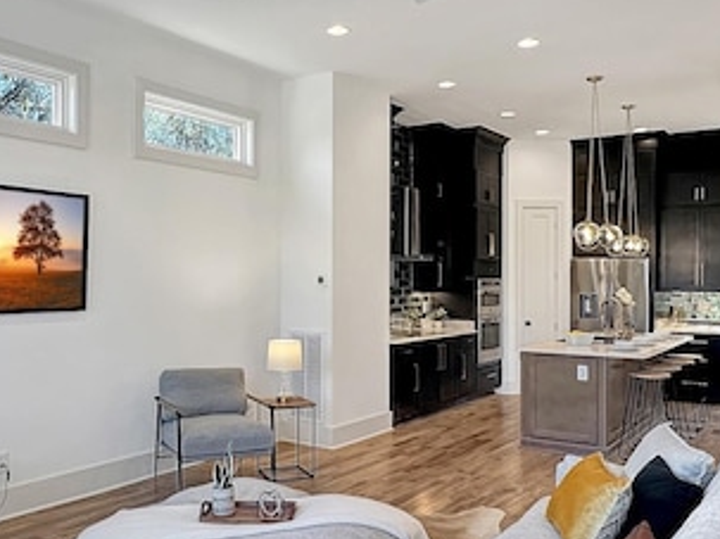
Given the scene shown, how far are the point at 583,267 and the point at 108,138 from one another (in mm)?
6388

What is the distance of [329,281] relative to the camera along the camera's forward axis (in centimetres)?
619

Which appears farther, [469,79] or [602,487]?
[469,79]

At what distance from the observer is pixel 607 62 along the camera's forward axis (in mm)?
6070

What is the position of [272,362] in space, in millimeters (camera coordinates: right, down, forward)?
(-658, 671, 5607)

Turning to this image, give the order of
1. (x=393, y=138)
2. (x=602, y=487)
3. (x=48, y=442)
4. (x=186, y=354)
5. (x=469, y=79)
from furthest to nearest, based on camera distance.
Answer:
1. (x=393, y=138)
2. (x=469, y=79)
3. (x=186, y=354)
4. (x=48, y=442)
5. (x=602, y=487)

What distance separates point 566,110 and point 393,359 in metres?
3.08

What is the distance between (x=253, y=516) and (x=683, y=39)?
4.42 m

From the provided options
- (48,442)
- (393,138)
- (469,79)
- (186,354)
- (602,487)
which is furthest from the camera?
(393,138)

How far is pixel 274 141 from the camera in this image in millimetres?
6393

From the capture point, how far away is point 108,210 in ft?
16.2

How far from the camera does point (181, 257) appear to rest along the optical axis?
550 centimetres

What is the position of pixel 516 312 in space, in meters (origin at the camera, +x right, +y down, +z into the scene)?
(1.90, 0.52, 9.76)

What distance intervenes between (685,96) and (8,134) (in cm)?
582

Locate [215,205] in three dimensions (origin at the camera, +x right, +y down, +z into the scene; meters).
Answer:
(-1.12, -0.49, 5.80)

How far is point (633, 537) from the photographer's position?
2.12 m

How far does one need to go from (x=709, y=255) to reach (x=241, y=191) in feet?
18.7

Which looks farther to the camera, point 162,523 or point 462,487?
point 462,487

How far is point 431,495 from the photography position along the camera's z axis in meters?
5.05

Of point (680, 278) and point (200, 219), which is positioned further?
point (680, 278)

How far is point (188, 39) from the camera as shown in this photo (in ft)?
17.5

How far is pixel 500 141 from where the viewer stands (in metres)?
9.35

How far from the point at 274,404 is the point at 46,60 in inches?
104
